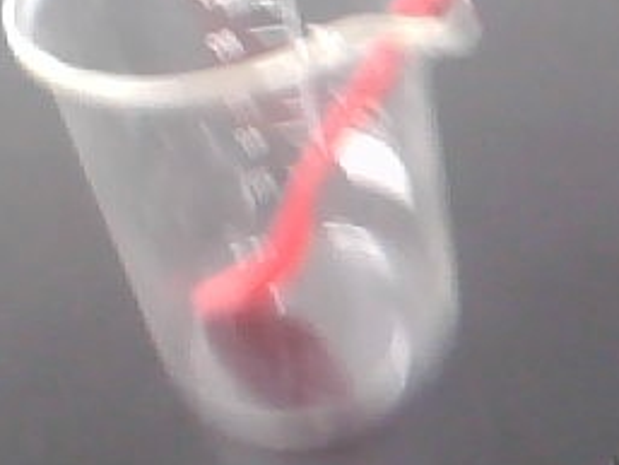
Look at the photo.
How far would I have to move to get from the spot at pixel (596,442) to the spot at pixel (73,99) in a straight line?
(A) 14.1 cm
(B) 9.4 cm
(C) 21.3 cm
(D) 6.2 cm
B
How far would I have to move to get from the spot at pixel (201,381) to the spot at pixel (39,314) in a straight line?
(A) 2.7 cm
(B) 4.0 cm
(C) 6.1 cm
B
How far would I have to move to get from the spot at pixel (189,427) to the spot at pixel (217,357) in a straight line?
1.3 cm
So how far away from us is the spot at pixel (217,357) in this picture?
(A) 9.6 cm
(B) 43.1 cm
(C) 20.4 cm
C
